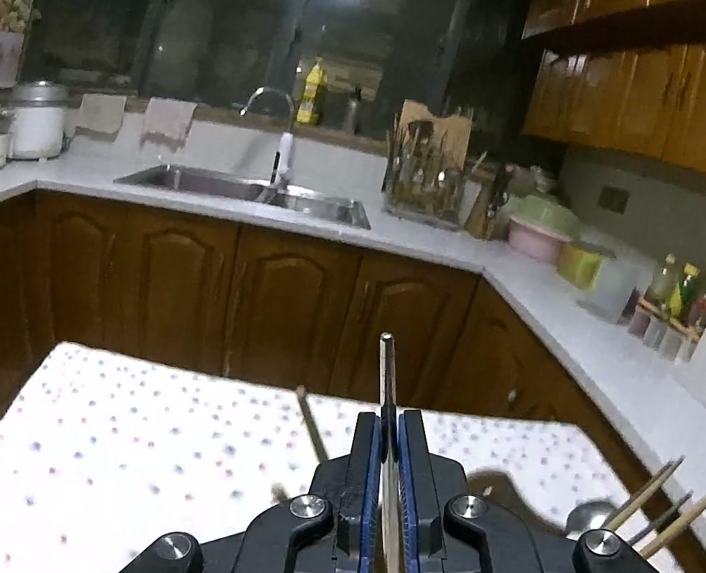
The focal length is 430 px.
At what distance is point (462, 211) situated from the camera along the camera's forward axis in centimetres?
165.3

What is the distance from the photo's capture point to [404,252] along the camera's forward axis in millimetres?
1238

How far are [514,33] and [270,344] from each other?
66.99 inches

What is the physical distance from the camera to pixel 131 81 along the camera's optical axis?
1624 millimetres

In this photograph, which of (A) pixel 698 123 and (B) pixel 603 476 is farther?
(A) pixel 698 123

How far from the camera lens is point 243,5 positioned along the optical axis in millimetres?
1563

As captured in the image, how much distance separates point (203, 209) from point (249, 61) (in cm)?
89.7

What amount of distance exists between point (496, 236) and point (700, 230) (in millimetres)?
829

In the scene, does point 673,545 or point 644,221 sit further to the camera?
point 644,221

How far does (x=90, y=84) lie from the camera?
159.1 cm

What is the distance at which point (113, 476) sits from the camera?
0.340m

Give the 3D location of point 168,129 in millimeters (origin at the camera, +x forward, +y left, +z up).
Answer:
(1544, 738, 628)

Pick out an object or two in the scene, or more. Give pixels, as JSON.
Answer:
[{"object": "steel sink", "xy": [247, 193]}, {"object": "metal utensil handle", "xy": [386, 372]}, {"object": "spoon", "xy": [592, 514]}]

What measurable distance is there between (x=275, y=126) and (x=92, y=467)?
4.862 ft

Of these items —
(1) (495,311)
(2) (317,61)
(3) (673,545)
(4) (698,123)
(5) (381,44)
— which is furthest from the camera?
(5) (381,44)

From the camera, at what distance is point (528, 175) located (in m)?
1.742

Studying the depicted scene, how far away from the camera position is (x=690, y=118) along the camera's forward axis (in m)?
0.772

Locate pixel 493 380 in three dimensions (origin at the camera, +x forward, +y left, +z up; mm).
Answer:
(1057, -358, -240)
